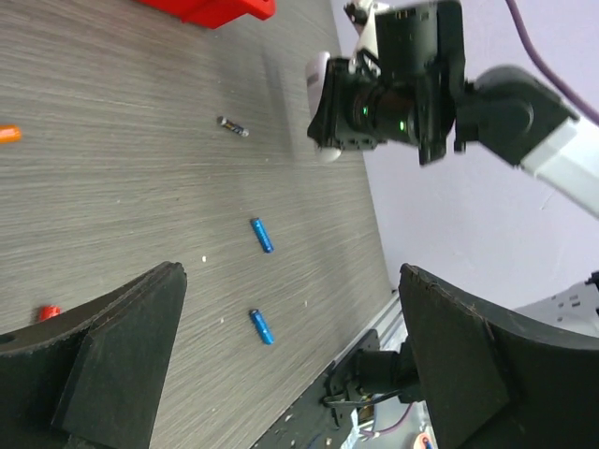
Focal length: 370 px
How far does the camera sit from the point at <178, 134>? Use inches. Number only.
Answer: 13.5
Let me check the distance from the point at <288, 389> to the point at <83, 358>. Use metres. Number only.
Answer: 0.381
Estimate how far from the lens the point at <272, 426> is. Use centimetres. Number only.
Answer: 38.7
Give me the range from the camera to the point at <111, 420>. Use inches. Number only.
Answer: 3.6
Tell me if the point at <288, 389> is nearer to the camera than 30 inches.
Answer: Yes.
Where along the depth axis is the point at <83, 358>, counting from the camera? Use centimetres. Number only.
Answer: 7.9
